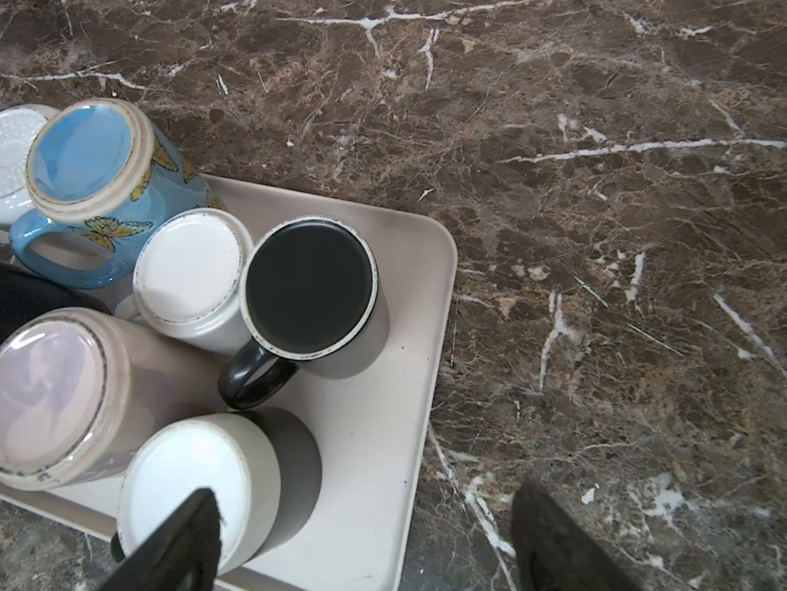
The forward distance from the fingertips along the gripper's axis to the small white mug near (194, 255) is 17.0 centimetres.
To line the gripper up with the blue butterfly-printed mug near (108, 177), it should move 15.1 centimetres left and 3.5 centimetres up.
The forward offset of the blue butterfly-printed mug near (108, 177) from the gripper's fingertips along the approach axis is 17.3 centimetres.
The forward distance from the fingertips along the gripper's axis to the beige rectangular plastic tray near (327, 577) is 8.8 centimetres.
